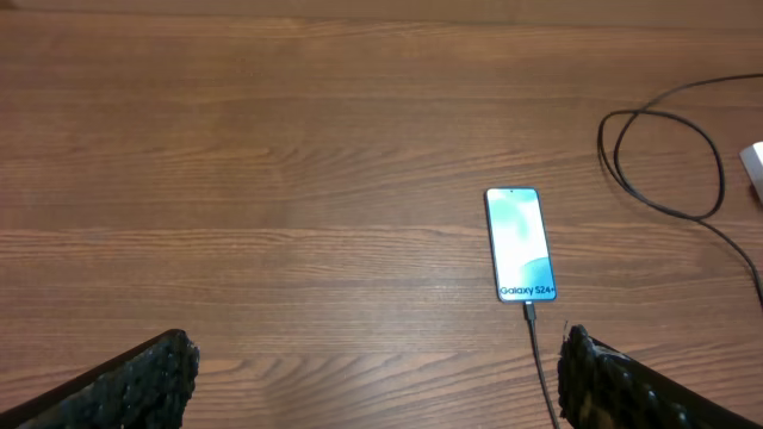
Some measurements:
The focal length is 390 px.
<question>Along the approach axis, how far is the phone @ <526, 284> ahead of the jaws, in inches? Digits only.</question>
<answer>13.3</answer>
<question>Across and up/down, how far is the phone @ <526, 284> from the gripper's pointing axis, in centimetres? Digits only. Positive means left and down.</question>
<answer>(-18.5, 22.8)</answer>
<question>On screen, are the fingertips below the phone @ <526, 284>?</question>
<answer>yes</answer>
